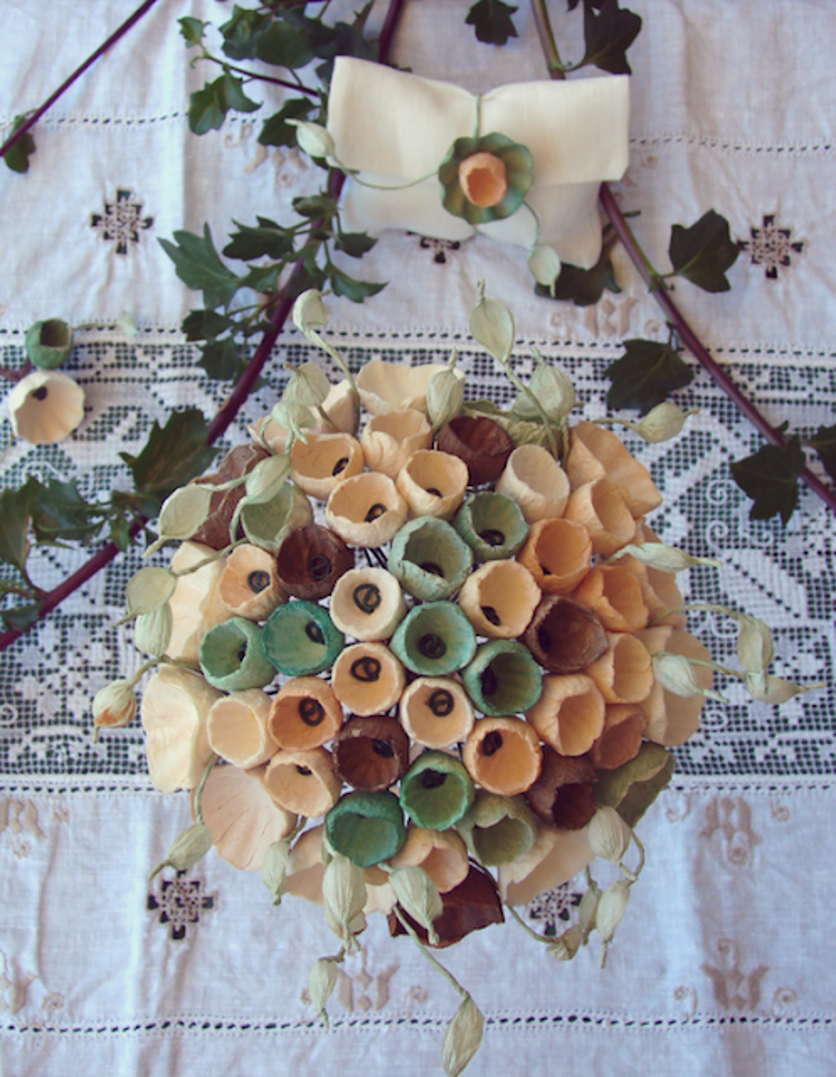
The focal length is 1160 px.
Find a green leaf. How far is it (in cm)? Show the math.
Pixel: (172, 455)
Edges: (138, 490), (204, 418)
Apparent size = √((204 - 138)² + (490 - 418)²) = 98 px
Real size ≈ 5.0 cm
Depth = focal length · real size / apparent size = 1160 · 5.0 / 98 = 59.2 cm
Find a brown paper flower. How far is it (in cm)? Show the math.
Pixel: (460, 911)
Edges: (394, 938), (497, 892)
Apparent size = √((497 - 394)² + (938 - 892)²) = 113 px
Real size ≈ 4.3 cm
Depth = focal length · real size / apparent size = 1160 · 4.3 / 113 = 44.1 cm
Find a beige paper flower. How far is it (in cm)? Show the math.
Pixel: (195, 601)
Edges: (187, 660), (202, 544)
Apparent size = √((202 - 187)² + (660 - 544)²) = 117 px
Real size ≈ 4.6 cm
Depth = focal length · real size / apparent size = 1160 · 4.6 / 117 = 45.6 cm
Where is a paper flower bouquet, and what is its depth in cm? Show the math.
Pixel: (424, 648)
Edges: (451, 1045), (485, 298)
Apparent size = √((485 - 451)² + (1045 - 298)²) = 748 px
Real size ≈ 28.2 cm
Depth = focal length · real size / apparent size = 1160 · 28.2 / 748 = 43.7 cm
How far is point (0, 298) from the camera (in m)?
0.655
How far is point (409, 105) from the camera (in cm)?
60.1
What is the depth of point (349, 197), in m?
0.635
